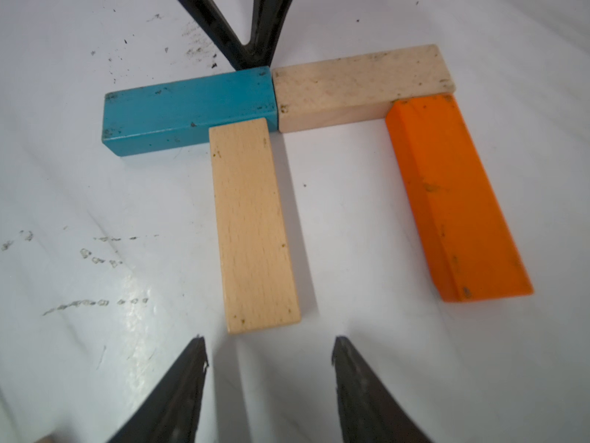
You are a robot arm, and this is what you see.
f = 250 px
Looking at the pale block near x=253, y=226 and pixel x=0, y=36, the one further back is pixel x=0, y=36.
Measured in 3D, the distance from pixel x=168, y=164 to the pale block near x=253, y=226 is 2.4 in.
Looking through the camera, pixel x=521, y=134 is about 5.5 in away.
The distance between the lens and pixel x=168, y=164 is 4.9 in.
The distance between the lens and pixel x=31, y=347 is 3.8 in.
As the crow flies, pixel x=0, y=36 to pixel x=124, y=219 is 6.5 in.
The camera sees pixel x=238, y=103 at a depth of 4.7 in.
